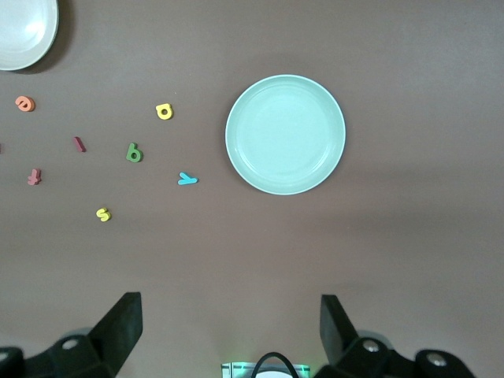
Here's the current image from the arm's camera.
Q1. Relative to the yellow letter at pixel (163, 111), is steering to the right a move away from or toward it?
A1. away from

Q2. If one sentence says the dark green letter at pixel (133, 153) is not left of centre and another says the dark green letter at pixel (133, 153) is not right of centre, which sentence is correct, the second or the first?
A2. the second

